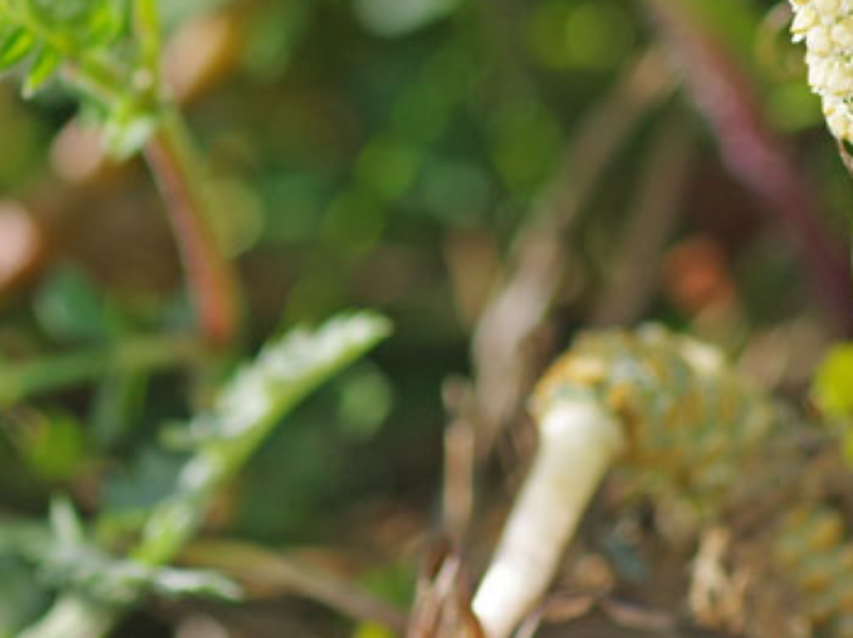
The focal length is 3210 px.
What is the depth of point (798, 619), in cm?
19.7
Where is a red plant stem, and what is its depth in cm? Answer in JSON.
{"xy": [196, 231], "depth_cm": 21.6}
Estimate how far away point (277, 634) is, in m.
0.22
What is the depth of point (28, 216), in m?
0.26
